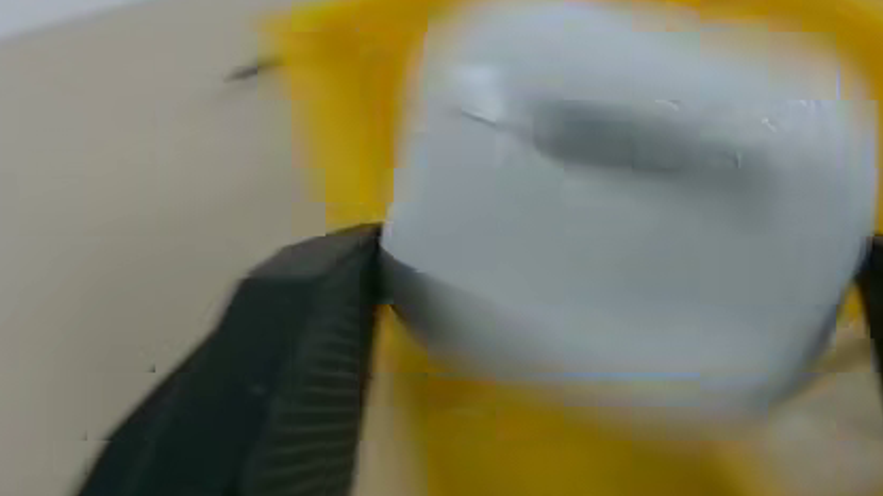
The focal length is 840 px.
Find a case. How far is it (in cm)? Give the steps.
Pixel: (628, 205)
Edge pixels: (397, 166), (863, 256)
Size in the image = sqrt((863 - 397)^2 + (256 - 166)^2) = 475 px
Actual size ≈ 5.1 cm
Depth = focal length * actual size / size in the image = 840 * 5.1 / 475 = 9.0 cm
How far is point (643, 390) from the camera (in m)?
0.09
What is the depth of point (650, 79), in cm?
9.0
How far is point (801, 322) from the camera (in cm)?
8.8
